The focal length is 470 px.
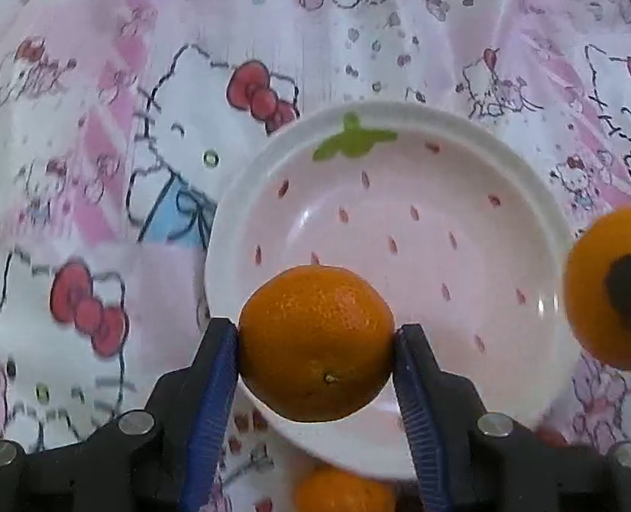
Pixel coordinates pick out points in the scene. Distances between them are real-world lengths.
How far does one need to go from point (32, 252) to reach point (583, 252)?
23.9 centimetres

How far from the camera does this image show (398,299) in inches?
9.60

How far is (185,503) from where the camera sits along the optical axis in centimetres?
6.7

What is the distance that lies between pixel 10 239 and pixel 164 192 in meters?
0.09

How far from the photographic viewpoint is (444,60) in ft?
0.97

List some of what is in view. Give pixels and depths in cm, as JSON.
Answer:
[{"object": "pink strawberry-print plate", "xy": [433, 221], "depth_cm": 26.1}, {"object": "pink Hello Kitty cloth", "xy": [159, 47], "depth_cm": 25.6}]

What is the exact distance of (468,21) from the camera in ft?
1.00

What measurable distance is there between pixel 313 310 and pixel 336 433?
0.10 m

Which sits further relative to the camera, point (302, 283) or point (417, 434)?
point (302, 283)

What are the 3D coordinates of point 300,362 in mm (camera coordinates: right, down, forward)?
(-4, 26, 113)

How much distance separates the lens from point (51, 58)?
237 mm

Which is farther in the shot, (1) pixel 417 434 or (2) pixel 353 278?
(2) pixel 353 278

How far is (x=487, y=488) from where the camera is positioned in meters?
0.07

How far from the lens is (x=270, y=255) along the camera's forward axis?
0.24 meters

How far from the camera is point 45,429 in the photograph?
17.9cm

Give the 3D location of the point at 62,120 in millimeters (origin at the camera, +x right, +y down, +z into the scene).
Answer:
(-139, -72, 223)

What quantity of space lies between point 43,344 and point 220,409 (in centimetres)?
13.9
